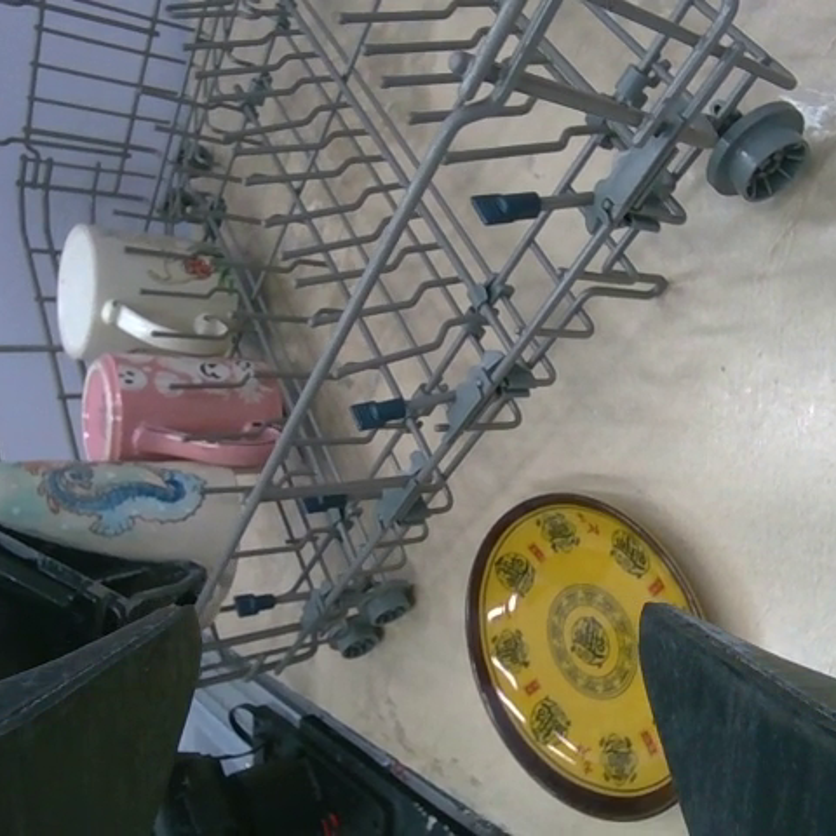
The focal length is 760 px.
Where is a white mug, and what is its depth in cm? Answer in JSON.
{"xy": [115, 321], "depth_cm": 54.9}
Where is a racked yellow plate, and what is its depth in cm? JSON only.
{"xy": [572, 566], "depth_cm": 37.5}
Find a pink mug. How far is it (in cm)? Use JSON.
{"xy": [157, 417], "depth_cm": 49.6}
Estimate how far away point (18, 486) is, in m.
0.41
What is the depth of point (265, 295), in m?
0.61
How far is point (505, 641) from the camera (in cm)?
41.1
